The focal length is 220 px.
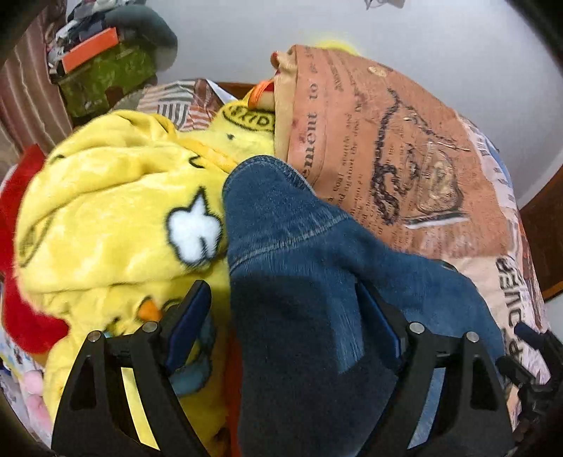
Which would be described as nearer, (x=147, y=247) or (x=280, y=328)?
(x=280, y=328)

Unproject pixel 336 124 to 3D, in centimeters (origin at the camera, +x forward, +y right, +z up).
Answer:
(19.3, 5.5, 10.2)

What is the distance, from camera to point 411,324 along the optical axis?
6.8 cm

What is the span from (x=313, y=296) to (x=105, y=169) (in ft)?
0.62

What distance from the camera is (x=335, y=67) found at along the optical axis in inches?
8.66

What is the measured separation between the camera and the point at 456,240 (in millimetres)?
233

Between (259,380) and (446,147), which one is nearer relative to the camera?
(259,380)

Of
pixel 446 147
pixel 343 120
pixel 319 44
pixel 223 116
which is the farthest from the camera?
pixel 319 44

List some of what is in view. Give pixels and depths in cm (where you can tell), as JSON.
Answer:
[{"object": "yellow cartoon fleece blanket", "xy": [116, 218], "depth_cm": 12.1}, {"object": "red plush cloth", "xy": [29, 325]}, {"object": "cluttered green box", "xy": [102, 74]}]

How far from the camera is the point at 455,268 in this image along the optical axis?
0.22 m

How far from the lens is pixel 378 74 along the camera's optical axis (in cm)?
25.6

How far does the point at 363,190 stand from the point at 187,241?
182mm

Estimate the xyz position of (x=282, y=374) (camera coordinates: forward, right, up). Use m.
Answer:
(0.076, 0.000, -0.063)

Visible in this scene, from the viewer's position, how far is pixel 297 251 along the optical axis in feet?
0.34

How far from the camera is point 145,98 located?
46.2cm

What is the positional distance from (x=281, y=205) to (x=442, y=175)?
306 mm

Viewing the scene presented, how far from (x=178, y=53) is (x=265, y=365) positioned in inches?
54.30

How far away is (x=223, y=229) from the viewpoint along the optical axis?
0.484ft
